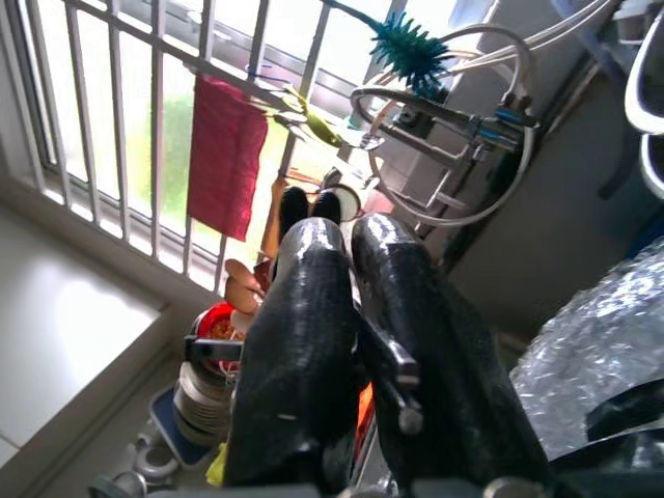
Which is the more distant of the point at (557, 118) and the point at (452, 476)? the point at (557, 118)
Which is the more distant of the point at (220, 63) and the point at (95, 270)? the point at (95, 270)
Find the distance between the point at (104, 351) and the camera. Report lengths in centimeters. approximately 102.9 cm
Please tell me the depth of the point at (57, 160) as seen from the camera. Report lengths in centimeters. approximately 107.3 cm
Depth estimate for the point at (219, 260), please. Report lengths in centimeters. approximately 100.8 cm
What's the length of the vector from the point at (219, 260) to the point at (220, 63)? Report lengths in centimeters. approximately 45.1 cm
